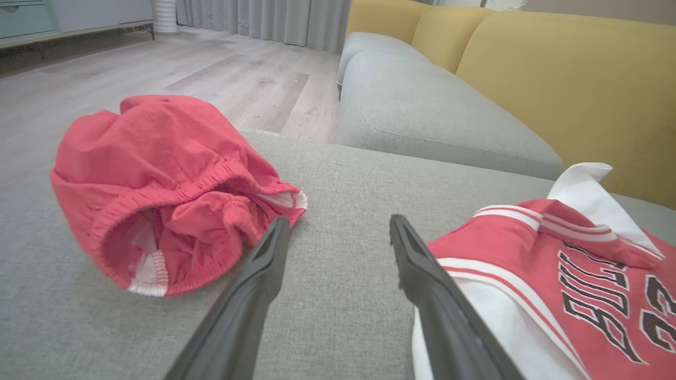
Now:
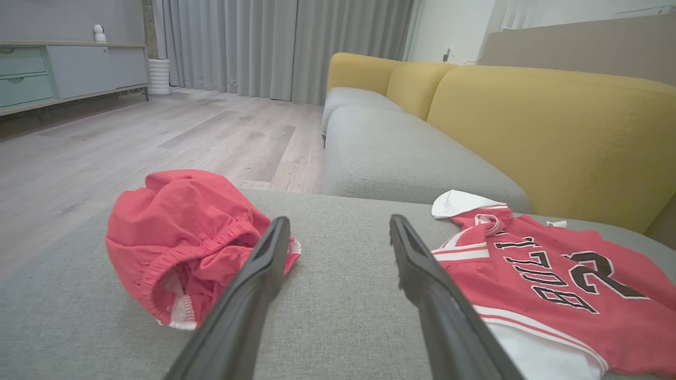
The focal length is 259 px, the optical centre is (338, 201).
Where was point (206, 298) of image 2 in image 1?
[185, 256]
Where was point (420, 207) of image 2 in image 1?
[446, 166]
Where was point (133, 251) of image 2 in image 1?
[80, 190]
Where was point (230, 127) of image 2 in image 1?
[239, 72]
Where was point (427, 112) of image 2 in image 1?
[457, 64]
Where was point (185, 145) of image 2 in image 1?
[191, 88]
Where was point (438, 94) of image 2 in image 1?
[472, 43]
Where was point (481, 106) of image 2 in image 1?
[523, 58]
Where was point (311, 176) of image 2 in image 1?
[323, 129]
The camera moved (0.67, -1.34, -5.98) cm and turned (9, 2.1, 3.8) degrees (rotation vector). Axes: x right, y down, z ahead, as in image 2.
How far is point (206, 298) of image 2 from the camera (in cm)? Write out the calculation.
Match in image 1: (185, 256)
Lens distortion: small
Without the rotation = (185, 256) rotated by (-9, -2.1, -3.8) degrees = (169, 314)
Shift in x = 169 - 206 = -37 px
Pixels from centre = 169 - 338 = -169 px
Depth = (focal length * move right - pixels from centre * move ahead) / shift = (259 * 0.67 - (-169) * (-5.98)) / (-37) = (173.53 - 1010.62) / (-37) = -837.09 / (-37) = 22.6 cm
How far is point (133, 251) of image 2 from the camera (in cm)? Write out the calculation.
Match in image 1: (80, 190)
Lens distortion: too large to triangulate
Depth ~ 19.1 cm
